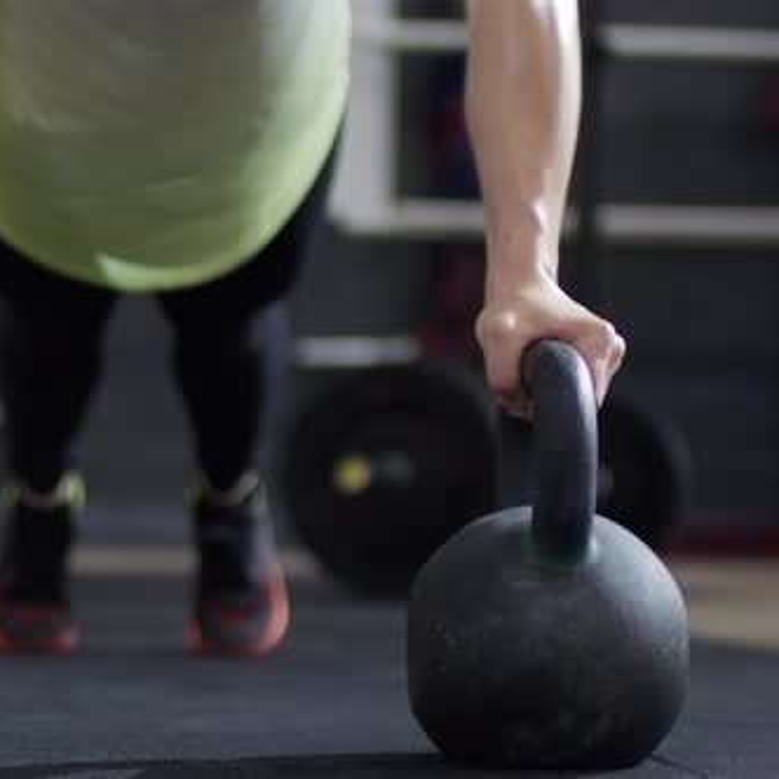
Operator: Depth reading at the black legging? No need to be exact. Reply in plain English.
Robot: The black legging sits 13 ft from the camera.
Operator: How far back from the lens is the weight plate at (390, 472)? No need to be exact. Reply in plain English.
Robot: Relative to the camera, the weight plate at (390, 472) sits at a depth of 16 ft.
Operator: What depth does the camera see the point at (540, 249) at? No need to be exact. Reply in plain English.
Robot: Seen from the camera, the point at (540, 249) lies at a depth of 9 ft.
